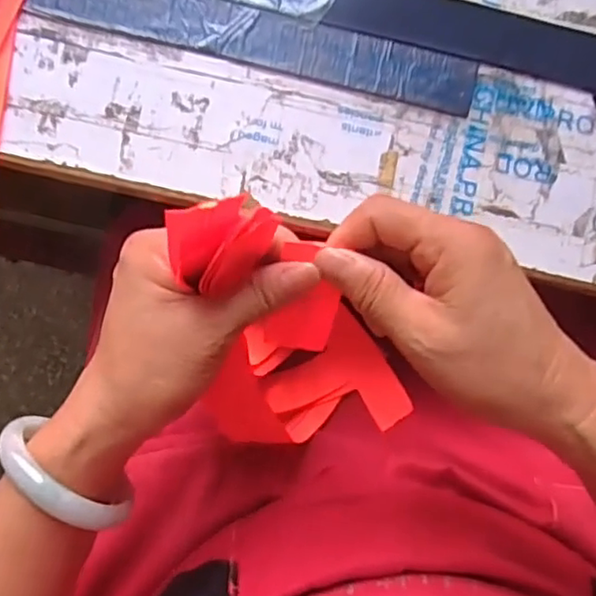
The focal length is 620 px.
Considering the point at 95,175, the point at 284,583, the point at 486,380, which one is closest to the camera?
the point at 486,380

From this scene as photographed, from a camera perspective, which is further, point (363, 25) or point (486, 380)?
point (363, 25)

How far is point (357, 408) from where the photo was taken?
18.94 inches

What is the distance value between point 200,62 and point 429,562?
31.5 cm

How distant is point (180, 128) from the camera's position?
1.238ft

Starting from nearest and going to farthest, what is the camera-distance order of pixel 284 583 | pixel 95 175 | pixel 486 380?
1. pixel 486 380
2. pixel 284 583
3. pixel 95 175

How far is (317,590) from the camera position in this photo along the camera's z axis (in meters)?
0.32

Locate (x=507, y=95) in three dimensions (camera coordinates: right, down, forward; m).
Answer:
(0.134, -0.130, 0.394)

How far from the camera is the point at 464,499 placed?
0.38 meters

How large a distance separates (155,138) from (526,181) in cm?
23.4

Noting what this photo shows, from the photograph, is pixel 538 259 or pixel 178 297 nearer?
pixel 178 297

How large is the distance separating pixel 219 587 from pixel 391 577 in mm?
90

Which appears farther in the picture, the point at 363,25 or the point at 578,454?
the point at 363,25

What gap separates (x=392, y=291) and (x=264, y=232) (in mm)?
61

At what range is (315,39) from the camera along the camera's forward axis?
0.39 metres

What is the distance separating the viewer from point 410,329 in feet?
0.85

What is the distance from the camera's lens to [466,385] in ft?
0.83

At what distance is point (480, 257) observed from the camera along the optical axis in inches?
9.94

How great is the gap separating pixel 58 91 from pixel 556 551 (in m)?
0.40

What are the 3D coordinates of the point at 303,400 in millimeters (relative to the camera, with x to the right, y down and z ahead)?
(4, 74, 451)

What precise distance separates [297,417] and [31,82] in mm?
274

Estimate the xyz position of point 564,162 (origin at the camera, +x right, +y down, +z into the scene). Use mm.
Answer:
(171, -87, 394)

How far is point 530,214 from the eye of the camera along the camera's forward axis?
0.39 m
